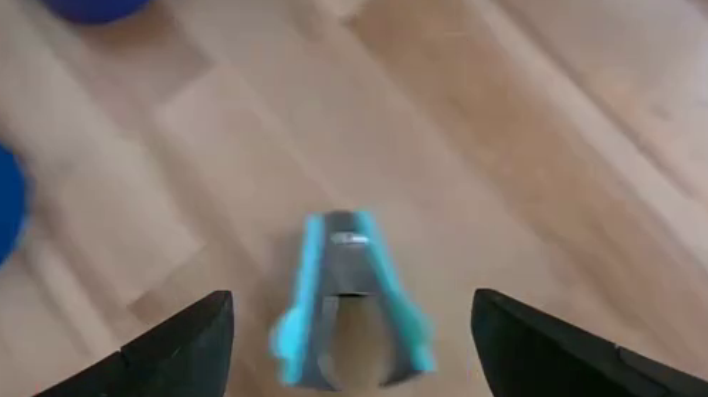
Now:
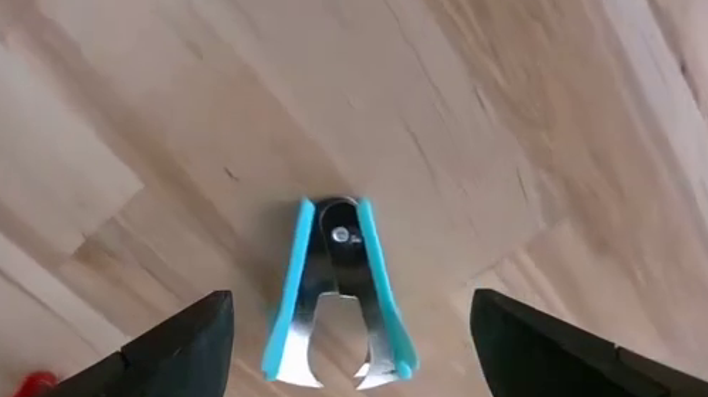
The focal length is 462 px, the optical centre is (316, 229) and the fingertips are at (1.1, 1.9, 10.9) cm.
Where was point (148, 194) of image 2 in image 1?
[202, 254]
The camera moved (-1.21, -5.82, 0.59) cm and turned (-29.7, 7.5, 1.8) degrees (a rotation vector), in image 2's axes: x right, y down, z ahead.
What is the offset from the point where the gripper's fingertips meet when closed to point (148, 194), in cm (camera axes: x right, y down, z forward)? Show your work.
Same point in image 1: (202, 254)
Lens distortion: small
Without the rotation = (202, 254) rotated by (29.7, -7.5, -1.8) degrees = (113, -2)
Disparity in y = -2 − 194 = -196 px
Pixels from centre = -2 − 229 = -231 px
Depth = (focal length × move down − pixels from centre × move ahead) / disparity = (462 × (-5.82) − (-231) × 0.59) / (-196) = (-2688.84 − (-136.29)) / (-196) = -2552.55 / (-196) = 13.0 cm
Right of the camera = (x − centre x) × depth / focal length = (148 − 316) × 13.0 / 462 = -4.7 cm
Down from the camera = (y − centre y) × depth / focal length = (194 − 229) × 13.0 / 462 = -1.0 cm
Offset = (right, down, depth) − fingertips = (-4.7, -1.0, 13.0) − (1.1, 1.9, 10.9) = (-5.8, -2.9, 2.1) cm
Would closing now pinch that exact spot? no
